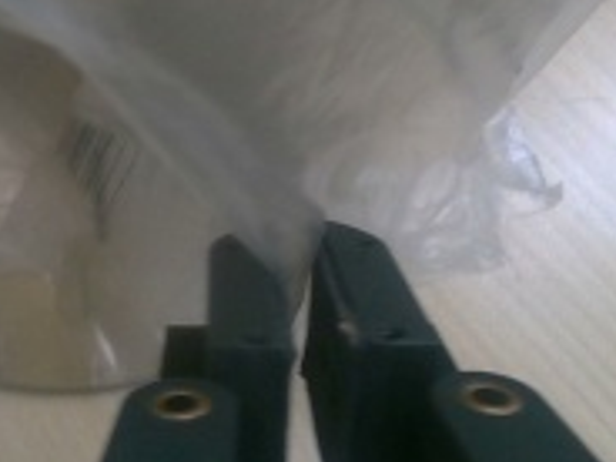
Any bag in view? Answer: yes
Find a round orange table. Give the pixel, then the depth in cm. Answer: I can't find the round orange table in this picture.
